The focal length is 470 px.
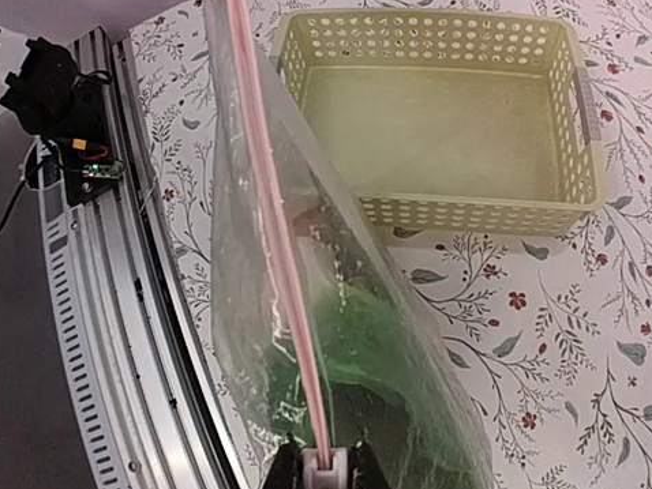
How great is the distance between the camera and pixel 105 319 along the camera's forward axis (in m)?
0.437

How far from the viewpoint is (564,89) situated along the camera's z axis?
1.288 feet

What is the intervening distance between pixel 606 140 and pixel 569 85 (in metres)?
0.083

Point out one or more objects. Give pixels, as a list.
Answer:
- white slider (325, 482)

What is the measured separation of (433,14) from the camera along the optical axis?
41.2cm

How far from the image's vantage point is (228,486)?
1.194ft

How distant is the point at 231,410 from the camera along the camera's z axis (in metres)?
0.387

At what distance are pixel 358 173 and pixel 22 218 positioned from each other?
42.1 centimetres

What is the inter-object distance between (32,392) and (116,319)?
141mm

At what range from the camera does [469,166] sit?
428 millimetres

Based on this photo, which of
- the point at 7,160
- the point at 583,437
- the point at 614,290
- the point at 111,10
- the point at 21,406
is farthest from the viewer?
the point at 111,10

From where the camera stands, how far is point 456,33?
1.388ft

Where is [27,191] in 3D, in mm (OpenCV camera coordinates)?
(-387, -65, 517)

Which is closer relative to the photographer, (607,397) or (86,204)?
(607,397)

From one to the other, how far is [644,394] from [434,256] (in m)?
0.234

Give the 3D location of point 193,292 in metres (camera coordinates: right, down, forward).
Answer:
(-0.127, 0.046, 0.432)

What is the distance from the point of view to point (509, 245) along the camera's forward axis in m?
0.398

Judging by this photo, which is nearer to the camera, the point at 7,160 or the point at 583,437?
the point at 583,437
